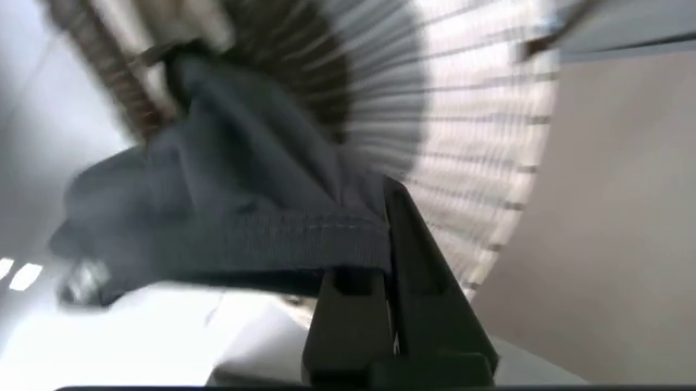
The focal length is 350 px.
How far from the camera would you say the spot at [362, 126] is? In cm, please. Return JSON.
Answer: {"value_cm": 49.4}
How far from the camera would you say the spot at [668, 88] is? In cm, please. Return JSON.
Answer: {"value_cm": 78.9}
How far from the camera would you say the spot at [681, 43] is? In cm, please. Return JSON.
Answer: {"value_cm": 81.3}
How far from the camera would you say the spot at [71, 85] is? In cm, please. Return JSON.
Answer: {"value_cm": 48.6}
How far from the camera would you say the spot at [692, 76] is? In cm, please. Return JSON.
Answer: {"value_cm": 76.8}
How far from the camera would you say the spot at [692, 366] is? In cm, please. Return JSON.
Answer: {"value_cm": 62.4}
